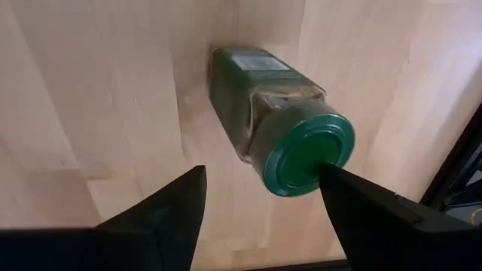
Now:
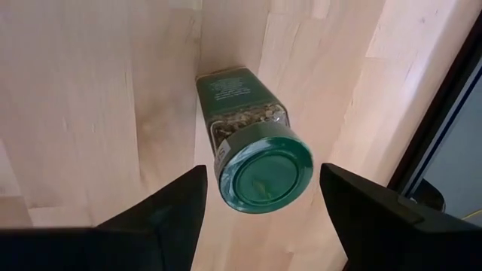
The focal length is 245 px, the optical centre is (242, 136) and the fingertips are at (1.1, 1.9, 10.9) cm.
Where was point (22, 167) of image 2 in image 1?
[77, 142]
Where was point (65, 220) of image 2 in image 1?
[118, 192]
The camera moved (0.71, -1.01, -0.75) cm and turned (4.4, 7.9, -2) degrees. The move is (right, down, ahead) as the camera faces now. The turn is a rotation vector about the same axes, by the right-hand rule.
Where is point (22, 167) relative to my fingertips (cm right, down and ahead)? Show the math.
Match in image 1: (77, 142)
Lens distortion: small, but the shift is too small to rely on once the turn is undone
Depth ≈ 19.1 cm
Right of the camera ≈ -17.4 cm
Down from the camera ≈ 2.5 cm
Offset = (right, down, depth) − fingertips = (-17.4, 2.5, 19.1) − (1.1, 1.9, 10.9) = (-18.5, 0.6, 8.2) cm
Would the fingertips close on that exact spot? no
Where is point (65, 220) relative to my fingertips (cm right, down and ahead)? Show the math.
Match in image 1: (118, 192)
Lens distortion: small
Corrected for the turn = (118, 192) rotated by (-4.4, -7.9, 2) degrees = (66, 213)
Shift in y = 213 − 220 = -7 px, too small to triangulate
Depth ≈ 22.4 cm
Right of the camera ≈ -16.4 cm
Down from the camera ≈ 7.8 cm
Offset = (right, down, depth) − fingertips = (-16.4, 7.8, 22.4) − (1.1, 1.9, 10.9) = (-17.5, 5.9, 11.5) cm
Would the fingertips close on that exact spot? no
